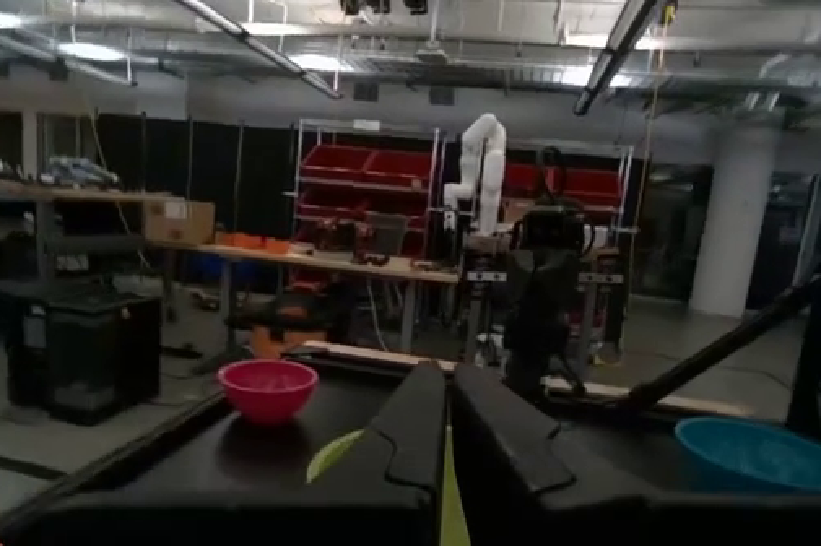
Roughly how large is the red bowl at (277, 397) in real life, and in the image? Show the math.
Real size ≈ 10.0 cm
Edges: (225, 392), (311, 392)
Size in the image = 311 - 225 = 86 px
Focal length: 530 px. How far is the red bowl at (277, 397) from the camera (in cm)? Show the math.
Depth = focal length × real size / size in the image = 530 × 10.0 / 86 = 61.6 cm
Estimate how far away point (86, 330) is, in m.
2.159
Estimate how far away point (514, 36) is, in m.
3.683
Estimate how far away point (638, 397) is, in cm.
76.0
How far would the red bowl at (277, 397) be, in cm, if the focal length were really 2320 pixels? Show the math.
Depth = focal length × real size / size in the image = 2320 × 10.0 / 86 = 269.8 cm
